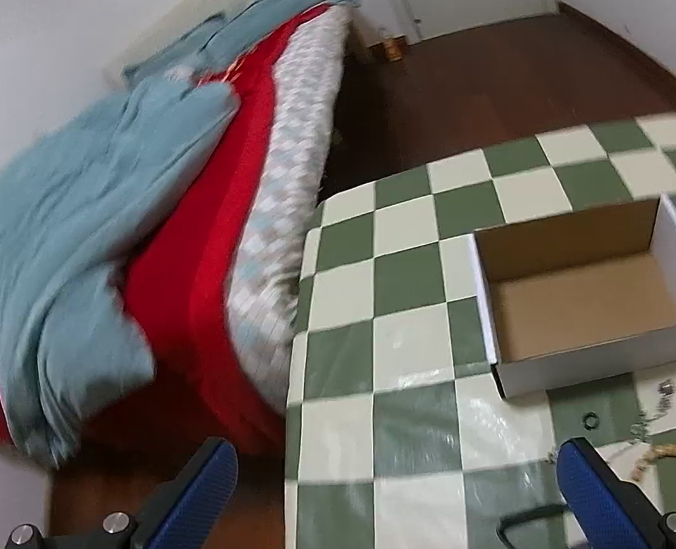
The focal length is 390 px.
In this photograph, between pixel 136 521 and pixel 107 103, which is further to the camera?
pixel 107 103

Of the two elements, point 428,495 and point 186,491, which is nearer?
point 186,491

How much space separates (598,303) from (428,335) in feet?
0.531

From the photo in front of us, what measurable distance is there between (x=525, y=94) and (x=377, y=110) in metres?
0.640

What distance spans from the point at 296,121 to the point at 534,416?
0.725 meters

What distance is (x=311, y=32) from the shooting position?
124.9cm

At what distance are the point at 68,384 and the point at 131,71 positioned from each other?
2.384m

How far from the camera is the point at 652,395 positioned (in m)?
0.218

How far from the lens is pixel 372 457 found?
0.999ft

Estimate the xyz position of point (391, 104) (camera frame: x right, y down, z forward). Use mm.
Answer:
(212, -762, 1609)

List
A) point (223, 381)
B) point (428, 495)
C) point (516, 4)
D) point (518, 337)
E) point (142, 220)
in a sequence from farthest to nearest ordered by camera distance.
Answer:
point (516, 4), point (142, 220), point (223, 381), point (518, 337), point (428, 495)

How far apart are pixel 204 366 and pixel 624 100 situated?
151.7 centimetres

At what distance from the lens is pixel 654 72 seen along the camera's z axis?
3.322ft

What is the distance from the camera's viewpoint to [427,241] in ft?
1.379

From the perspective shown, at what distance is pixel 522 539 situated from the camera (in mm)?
208

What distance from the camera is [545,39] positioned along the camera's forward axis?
1500 millimetres

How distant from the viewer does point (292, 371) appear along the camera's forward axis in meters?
0.404

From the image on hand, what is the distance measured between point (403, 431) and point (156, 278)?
435 mm

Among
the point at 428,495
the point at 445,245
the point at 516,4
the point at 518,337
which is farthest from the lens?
the point at 516,4

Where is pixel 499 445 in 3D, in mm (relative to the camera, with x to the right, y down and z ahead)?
(123, 131, 261)

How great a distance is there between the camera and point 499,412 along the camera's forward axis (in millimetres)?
277

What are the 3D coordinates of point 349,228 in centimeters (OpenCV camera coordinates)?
(1.4, -5.8, 49.6)

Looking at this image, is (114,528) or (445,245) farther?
(445,245)
